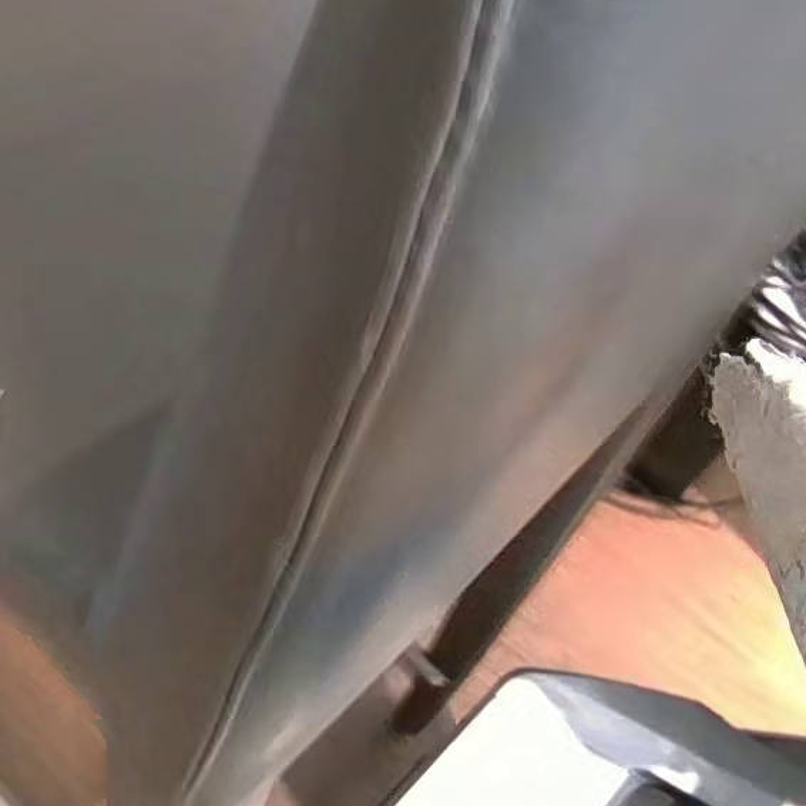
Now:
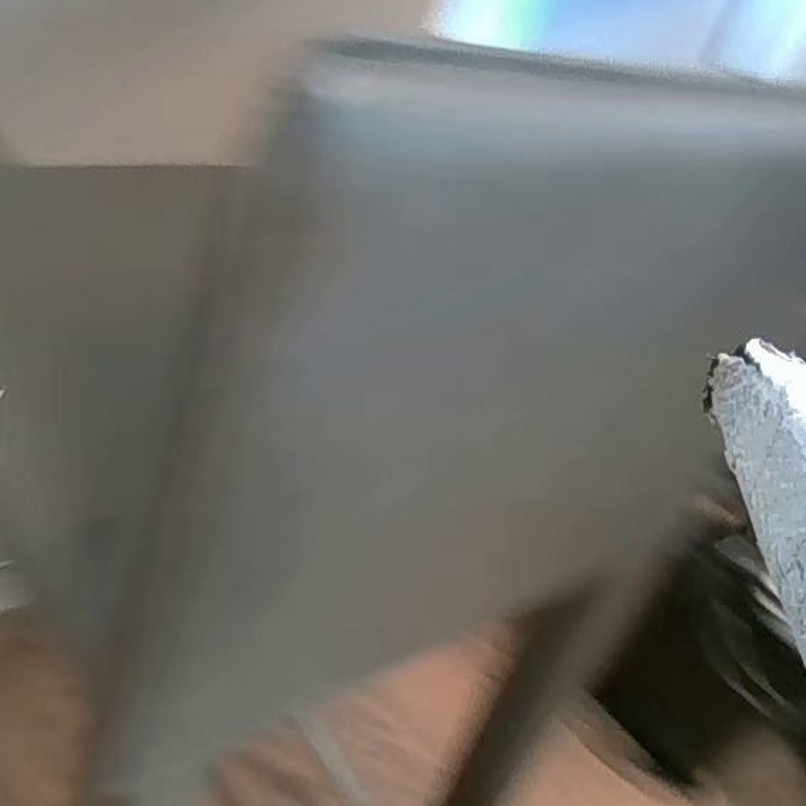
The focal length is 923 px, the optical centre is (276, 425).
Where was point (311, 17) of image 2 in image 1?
out of view
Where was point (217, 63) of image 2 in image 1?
out of view
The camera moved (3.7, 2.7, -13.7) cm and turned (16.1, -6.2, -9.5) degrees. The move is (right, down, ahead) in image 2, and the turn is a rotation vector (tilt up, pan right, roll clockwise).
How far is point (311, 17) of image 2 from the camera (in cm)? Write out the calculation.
Match in image 1: out of view, so can't triangulate
Estimated depth ≈ 100.3 cm
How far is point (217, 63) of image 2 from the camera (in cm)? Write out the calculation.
Match in image 1: out of view, so can't triangulate
Estimated depth ≈ 114.5 cm
